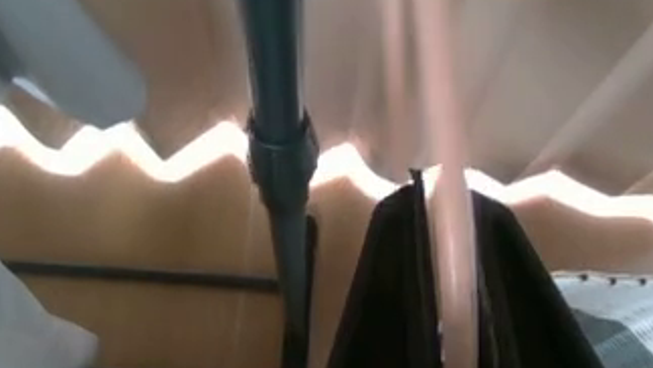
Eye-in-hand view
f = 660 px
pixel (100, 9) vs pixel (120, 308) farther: pixel (120, 308)
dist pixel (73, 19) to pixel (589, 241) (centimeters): 85.9
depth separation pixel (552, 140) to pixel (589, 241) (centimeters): 16.8
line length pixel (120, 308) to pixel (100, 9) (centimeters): 49.8
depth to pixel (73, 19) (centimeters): 58.8
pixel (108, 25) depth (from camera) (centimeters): 65.4
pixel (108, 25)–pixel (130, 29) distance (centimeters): 2.1
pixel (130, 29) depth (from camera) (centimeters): 66.7
